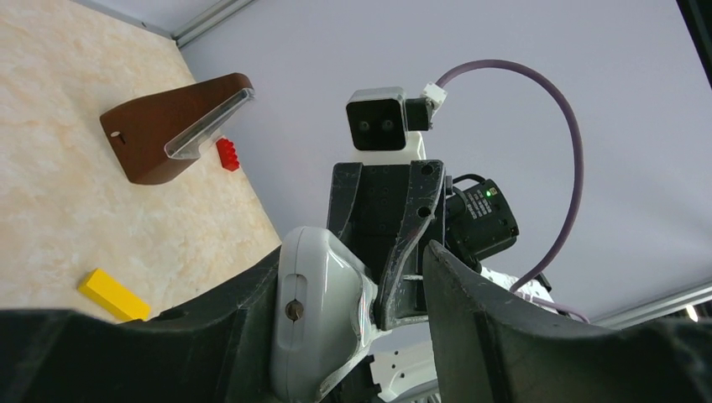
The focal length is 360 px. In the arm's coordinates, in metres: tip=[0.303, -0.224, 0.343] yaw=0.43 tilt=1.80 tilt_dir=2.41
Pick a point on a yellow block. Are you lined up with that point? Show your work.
Yellow block: pixel (100, 287)
Spot straight below the gripper: below the picture
Gap right in the picture ≈ -0.010 m
Gap up in the picture ≈ 0.180 m
Picture right, in the arm's axes = (cos(yaw), sin(yaw)) = (cos(0.43), sin(0.43)) = (0.909, 0.417)
Picture up, in the arm's axes = (-sin(yaw), cos(yaw)) = (-0.417, 0.909)
Move = gap right × picture right + gap up × picture up = -0.010 × (0.909, 0.417) + 0.180 × (-0.417, 0.909) = (-0.084, 0.159) m
New position = tip + move = (0.303, -0.224) + (-0.084, 0.159) = (0.219, -0.065) m
Distance to move = √((-0.084)² + 0.159²) = 0.180 m
Lined up (within 0.02 m)? 0.180 ≥ 0.02, so no
